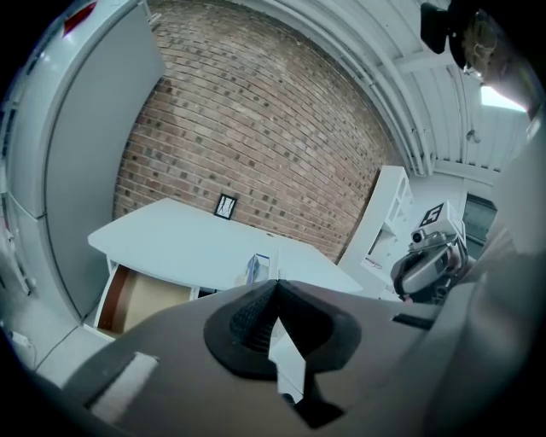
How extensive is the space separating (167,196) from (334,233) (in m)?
1.516

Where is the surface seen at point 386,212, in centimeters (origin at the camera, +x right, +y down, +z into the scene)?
(115.6, -4.9, 111.0)

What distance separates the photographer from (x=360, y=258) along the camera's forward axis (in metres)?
1.210

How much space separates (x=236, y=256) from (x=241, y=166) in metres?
0.588

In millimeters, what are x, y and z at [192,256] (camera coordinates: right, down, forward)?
(-267, 124, 360)

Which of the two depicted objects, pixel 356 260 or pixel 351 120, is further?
pixel 356 260

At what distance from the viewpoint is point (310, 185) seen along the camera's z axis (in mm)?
1030

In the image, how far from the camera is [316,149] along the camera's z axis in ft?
3.120

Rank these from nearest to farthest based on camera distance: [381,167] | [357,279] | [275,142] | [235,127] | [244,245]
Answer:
[244,245] → [235,127] → [275,142] → [357,279] → [381,167]

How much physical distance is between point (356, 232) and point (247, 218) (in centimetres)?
122.5

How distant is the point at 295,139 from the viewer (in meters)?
0.865

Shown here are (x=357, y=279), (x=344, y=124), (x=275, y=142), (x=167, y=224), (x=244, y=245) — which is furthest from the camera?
(x=357, y=279)

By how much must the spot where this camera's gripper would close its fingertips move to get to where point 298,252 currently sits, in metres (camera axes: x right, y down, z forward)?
(0.142, 0.180, 0.732)

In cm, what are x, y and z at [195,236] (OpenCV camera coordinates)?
(-32.6, 7.8, 47.1)

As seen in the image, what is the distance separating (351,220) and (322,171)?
719 mm

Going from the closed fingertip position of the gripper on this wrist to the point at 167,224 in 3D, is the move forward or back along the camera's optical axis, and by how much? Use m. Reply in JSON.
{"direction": "forward", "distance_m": 0.326}

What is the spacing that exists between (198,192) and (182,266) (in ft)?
1.930

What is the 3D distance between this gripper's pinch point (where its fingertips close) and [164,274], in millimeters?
327

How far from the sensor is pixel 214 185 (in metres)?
0.773

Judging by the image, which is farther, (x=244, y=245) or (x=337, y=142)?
(x=337, y=142)

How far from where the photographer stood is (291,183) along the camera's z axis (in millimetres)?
964

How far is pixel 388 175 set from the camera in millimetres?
1157

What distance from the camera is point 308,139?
0.899 metres

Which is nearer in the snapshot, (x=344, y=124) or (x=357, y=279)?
(x=344, y=124)

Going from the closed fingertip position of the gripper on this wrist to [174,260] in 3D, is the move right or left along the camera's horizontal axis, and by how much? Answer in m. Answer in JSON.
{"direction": "left", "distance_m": 0.298}

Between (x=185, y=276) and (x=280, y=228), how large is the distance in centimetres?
82.1

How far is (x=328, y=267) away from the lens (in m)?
0.790
